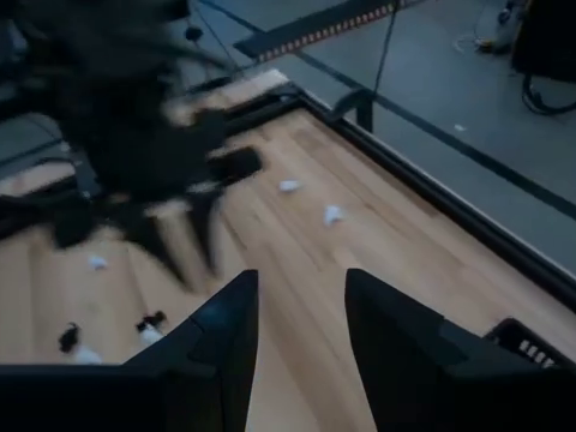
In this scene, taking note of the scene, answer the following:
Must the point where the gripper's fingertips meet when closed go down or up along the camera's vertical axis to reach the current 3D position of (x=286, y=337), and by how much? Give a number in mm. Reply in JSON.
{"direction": "down", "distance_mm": 114}

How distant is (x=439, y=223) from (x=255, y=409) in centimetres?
31.9

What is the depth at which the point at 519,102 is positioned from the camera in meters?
2.158

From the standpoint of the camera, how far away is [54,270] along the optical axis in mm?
535

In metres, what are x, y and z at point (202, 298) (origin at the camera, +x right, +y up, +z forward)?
(-0.106, -0.101, 0.474)

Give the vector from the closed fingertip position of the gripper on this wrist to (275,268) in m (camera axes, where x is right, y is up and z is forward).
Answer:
(-0.021, -0.047, 0.385)

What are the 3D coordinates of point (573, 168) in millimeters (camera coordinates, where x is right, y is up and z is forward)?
(1236, 206, 1764)

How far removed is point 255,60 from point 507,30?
1683 millimetres

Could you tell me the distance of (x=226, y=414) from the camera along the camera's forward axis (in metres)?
0.064

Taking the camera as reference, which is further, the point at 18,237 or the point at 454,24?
the point at 454,24

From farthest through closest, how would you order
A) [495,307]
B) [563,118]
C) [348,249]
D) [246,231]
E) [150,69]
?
[563,118] → [246,231] → [348,249] → [495,307] → [150,69]

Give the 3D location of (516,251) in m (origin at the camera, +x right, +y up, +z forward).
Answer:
(0.257, -0.040, 0.454)

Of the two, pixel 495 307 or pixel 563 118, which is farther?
pixel 563 118

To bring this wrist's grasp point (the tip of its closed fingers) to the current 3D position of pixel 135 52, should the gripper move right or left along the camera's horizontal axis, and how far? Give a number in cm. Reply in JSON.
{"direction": "left", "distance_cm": 10.0}

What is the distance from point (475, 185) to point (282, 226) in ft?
4.884

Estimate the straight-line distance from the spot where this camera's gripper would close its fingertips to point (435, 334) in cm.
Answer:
4.5

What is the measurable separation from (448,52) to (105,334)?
9.310 feet

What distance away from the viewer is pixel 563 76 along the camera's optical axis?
213.3 centimetres

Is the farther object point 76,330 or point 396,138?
point 396,138

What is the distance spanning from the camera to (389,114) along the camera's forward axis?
2237mm

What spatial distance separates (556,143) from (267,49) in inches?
77.32

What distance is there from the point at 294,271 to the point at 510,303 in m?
0.237

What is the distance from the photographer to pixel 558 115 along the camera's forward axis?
203.9 cm

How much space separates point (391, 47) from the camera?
9.271 ft

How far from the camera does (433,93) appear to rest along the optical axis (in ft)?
7.663

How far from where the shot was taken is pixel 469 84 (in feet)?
7.701

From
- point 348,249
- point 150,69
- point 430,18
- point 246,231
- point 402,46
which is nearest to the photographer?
point 150,69
